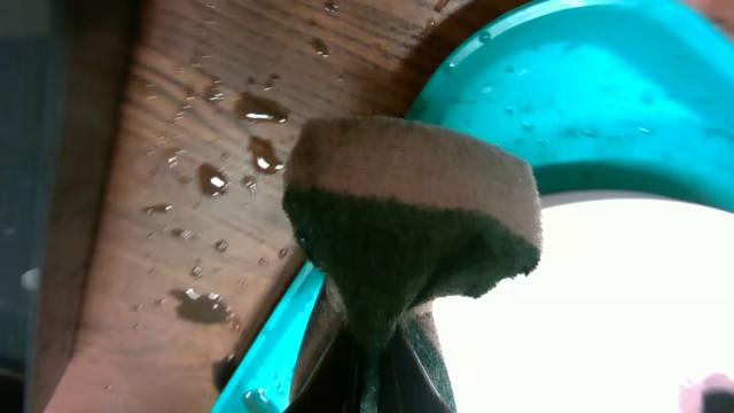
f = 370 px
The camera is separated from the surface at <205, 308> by 7 in.
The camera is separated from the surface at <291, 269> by 7 in.
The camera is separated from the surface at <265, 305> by 7 in.
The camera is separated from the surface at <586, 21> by 4 in.
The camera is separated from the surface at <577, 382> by 8 in.
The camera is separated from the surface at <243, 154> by 5 in.
